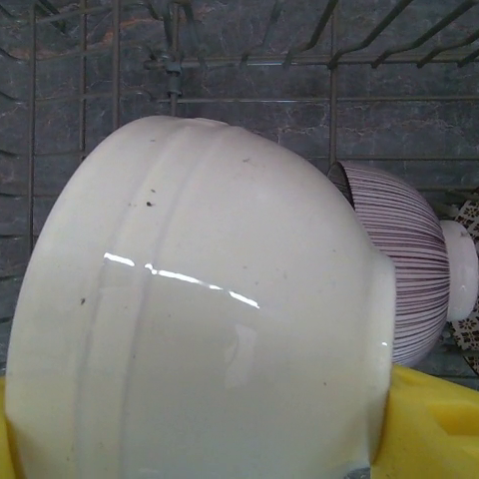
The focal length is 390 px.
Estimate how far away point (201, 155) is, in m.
0.076
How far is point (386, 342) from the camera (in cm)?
7.5
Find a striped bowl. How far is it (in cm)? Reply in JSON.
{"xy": [405, 261], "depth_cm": 15.0}
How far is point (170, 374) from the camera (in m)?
0.062
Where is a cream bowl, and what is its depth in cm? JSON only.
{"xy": [201, 309], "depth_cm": 6.4}
